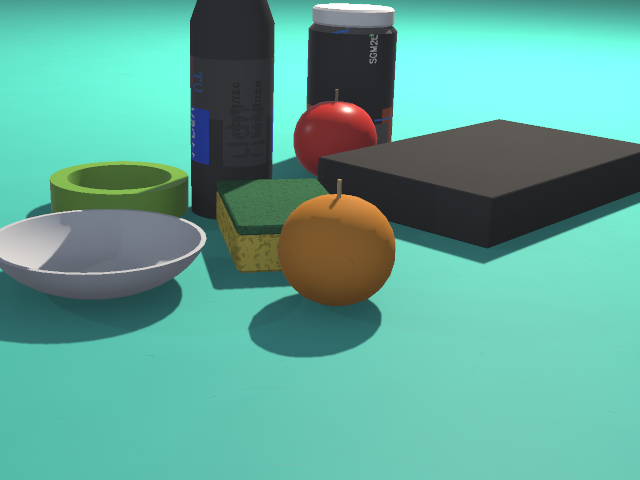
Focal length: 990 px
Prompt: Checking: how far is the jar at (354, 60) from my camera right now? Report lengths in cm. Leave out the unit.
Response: 85.8

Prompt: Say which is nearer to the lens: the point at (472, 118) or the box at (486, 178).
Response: box at (486, 178)

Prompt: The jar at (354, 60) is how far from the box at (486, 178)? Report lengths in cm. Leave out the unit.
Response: 20.5

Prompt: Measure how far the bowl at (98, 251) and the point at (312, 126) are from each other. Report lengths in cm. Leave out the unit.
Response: 25.0

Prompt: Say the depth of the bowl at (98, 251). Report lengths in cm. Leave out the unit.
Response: 62.0

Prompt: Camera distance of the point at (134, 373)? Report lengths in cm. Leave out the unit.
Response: 47.0

